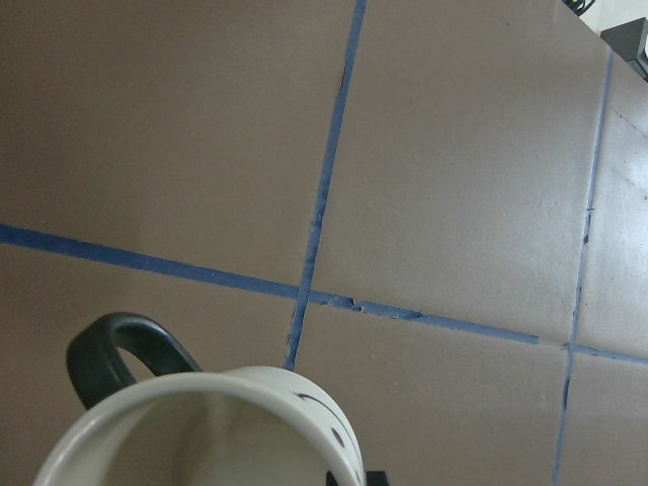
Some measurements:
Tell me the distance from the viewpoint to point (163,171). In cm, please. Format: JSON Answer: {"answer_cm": 30.5}
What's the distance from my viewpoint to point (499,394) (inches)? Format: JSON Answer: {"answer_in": 19.6}
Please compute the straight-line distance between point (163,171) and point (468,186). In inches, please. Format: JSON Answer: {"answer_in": 11.6}
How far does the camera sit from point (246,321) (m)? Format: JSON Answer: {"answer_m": 0.339}
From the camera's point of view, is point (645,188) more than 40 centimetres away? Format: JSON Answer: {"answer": true}
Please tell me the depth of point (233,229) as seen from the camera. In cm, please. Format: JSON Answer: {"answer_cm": 33.2}
